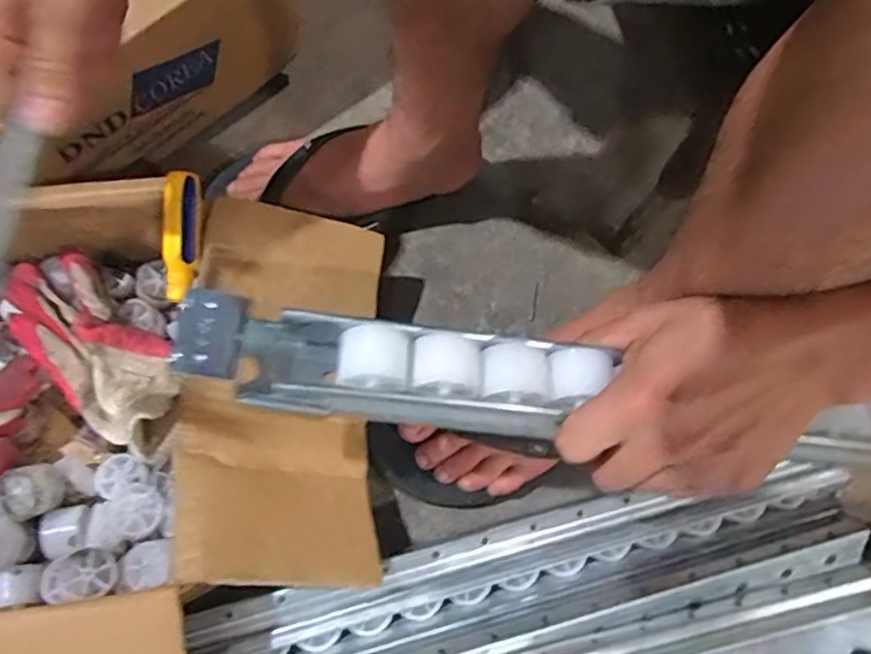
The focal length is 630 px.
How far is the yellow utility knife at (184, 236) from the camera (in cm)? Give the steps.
Edges: (182, 170), (177, 303)
Physical span parallel to the image plane ≈ 8.9 cm
Span in pixels = √((182 - 177)² + (303 - 170)²) = 133 px
Distance = focal length × physical span / span in pixels = 630 × 8.9 / 133 = 42.2 cm
